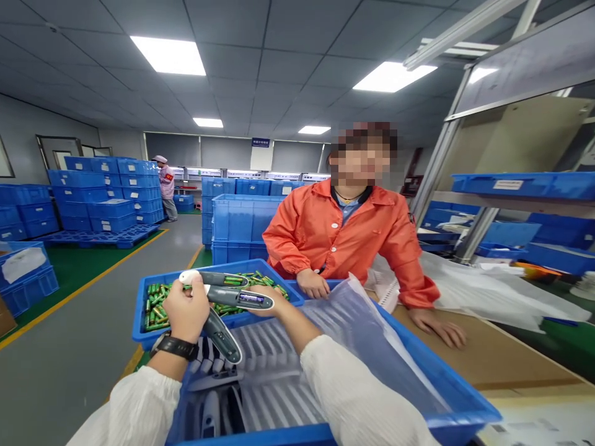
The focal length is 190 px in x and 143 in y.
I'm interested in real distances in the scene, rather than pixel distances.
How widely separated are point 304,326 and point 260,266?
33.9 centimetres

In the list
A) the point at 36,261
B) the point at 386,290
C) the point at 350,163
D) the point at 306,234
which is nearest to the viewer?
the point at 350,163

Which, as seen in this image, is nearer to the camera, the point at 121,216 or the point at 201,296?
the point at 201,296

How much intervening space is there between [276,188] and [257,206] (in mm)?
1334

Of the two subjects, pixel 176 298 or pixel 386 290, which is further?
pixel 386 290

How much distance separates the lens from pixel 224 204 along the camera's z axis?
0.881 m

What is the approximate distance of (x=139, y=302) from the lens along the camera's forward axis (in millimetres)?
366

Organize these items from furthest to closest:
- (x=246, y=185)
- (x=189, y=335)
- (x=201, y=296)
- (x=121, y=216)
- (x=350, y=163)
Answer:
1. (x=121, y=216)
2. (x=246, y=185)
3. (x=350, y=163)
4. (x=201, y=296)
5. (x=189, y=335)

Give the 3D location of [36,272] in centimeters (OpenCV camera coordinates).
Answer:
(-199.8, 51.6, 107.9)

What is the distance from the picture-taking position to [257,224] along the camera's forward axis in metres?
0.969

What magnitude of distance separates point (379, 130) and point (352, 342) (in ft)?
2.655

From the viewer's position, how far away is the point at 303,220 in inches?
28.78

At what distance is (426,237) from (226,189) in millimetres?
1796

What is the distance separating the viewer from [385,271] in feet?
3.185

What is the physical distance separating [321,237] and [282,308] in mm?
378

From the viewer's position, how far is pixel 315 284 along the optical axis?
648 millimetres

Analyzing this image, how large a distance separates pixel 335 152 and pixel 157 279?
76.3 centimetres

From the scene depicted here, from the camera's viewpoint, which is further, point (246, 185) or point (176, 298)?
point (246, 185)

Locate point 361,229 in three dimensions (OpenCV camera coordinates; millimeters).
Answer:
(207, 30, 726)

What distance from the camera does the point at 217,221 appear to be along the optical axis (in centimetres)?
91.2

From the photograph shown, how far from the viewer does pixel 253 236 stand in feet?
3.257

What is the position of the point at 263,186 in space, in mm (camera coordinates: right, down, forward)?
(-399, -567, 2212)

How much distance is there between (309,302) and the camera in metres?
0.701
